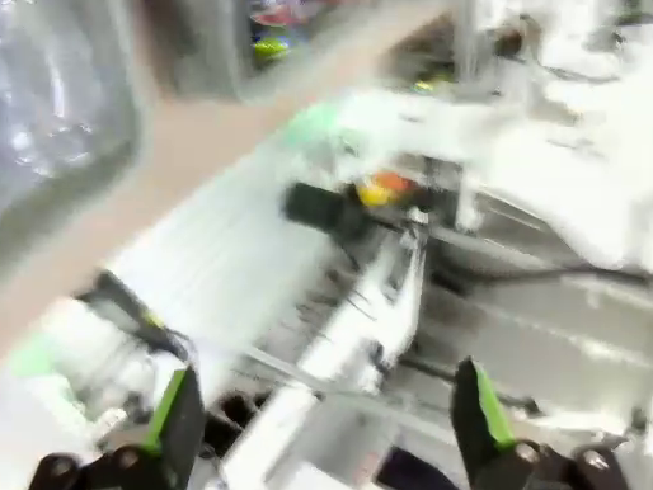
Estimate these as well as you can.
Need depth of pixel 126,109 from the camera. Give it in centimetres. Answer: 25.6 cm
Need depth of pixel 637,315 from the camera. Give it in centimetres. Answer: 305.7 cm
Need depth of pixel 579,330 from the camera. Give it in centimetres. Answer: 304.8 cm
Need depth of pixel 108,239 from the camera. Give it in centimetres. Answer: 35.3 cm
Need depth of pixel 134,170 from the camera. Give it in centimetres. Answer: 26.1 cm
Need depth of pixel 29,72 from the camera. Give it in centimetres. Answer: 23.7 cm
